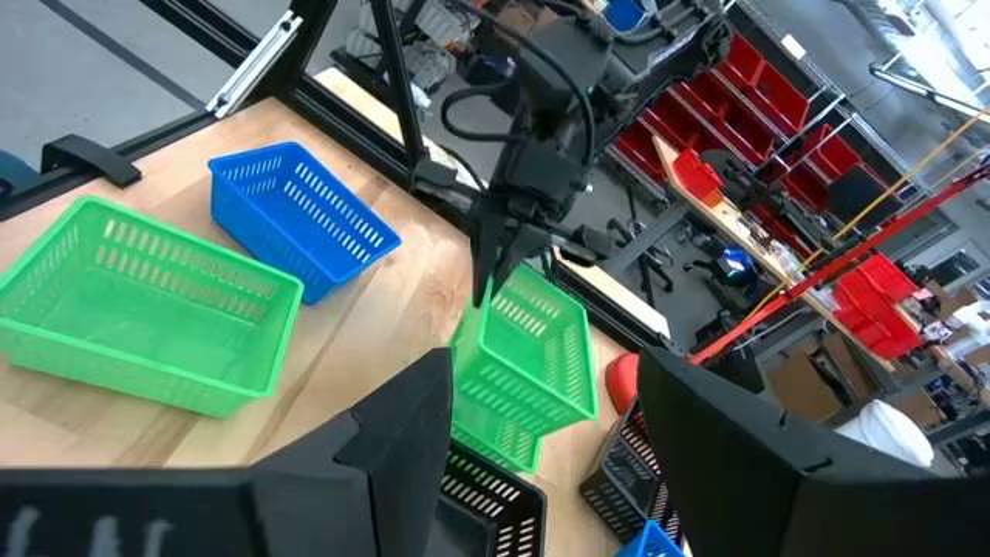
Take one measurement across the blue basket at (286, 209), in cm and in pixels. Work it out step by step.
True span: about 15.6 cm
Opposite edges: (229, 156), (356, 273)
Span in pixels = sqrt((356 - 229)^2 + (273 - 156)^2) = 173 px
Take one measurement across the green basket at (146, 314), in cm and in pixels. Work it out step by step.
True span: about 11.4 cm
Opposite edges: (121, 391), (167, 227)
Span in pixels = sqrt((167 - 121)^2 + (391 - 227)^2) = 170 px
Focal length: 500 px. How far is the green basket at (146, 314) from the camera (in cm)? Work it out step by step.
Distance = focal length * true span / span in pixels = 500 * 11.4 / 170 = 33.5 cm
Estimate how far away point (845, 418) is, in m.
2.992
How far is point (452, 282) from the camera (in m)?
0.606
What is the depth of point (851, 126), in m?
3.922
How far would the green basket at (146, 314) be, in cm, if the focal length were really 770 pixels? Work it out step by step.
Distance = focal length * true span / span in pixels = 770 * 11.4 / 170 = 51.6 cm
